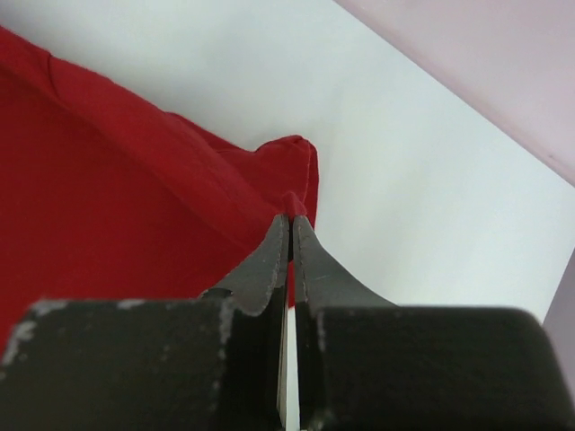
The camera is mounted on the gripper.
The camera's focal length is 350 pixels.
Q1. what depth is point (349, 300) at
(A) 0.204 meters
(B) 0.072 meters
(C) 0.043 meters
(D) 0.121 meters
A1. (B) 0.072 meters

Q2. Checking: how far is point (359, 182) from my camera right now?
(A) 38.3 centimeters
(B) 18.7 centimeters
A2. (A) 38.3 centimeters

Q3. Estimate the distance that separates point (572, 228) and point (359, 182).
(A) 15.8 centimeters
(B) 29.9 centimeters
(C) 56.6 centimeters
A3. (B) 29.9 centimeters

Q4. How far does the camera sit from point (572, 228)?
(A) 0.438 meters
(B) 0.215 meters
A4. (A) 0.438 meters

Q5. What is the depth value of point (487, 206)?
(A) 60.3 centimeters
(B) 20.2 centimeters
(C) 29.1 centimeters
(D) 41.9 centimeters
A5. (D) 41.9 centimeters

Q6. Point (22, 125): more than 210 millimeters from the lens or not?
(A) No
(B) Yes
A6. (B) Yes

